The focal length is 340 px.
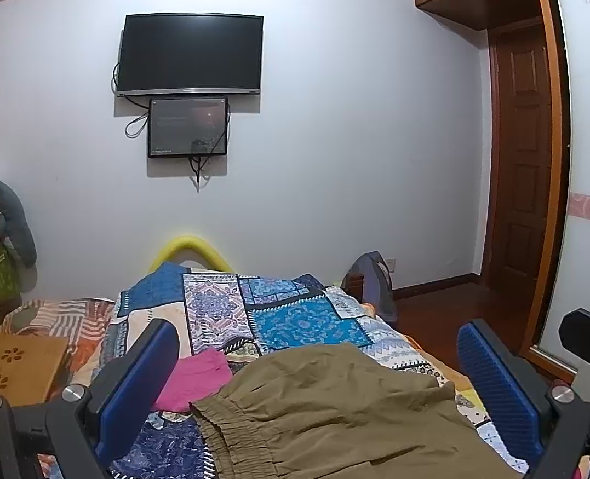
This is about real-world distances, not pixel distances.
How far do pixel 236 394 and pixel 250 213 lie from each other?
1.321 m

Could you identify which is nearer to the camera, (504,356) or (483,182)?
(504,356)

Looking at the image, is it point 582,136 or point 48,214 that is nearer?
point 582,136

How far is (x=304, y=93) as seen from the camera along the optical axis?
66.38 inches

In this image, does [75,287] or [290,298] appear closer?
[290,298]

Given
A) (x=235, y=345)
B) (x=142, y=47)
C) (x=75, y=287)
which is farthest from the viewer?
(x=75, y=287)

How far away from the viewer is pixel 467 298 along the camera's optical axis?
2181mm

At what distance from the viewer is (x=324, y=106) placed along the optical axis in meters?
1.740

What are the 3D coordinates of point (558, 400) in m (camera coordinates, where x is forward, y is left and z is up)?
(0.061, -0.069, -0.044)

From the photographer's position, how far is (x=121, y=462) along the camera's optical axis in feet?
1.232

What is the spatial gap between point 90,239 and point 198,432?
141.4cm

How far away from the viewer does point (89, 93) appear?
4.369 feet

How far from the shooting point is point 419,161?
202.7cm

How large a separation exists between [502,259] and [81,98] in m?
2.831

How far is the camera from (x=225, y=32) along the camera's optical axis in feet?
4.665

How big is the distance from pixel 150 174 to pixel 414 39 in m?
1.808

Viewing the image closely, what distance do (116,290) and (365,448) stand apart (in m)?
1.600

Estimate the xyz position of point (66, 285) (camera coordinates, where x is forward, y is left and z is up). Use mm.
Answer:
(1483, 1227, -255)

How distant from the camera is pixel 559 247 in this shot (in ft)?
3.764

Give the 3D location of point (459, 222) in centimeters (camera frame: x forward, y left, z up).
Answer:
(227.7, -121.6, 11.9)

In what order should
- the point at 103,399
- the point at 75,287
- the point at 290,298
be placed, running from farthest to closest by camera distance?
the point at 75,287 > the point at 290,298 > the point at 103,399

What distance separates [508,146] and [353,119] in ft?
3.907

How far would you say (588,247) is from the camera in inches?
39.35
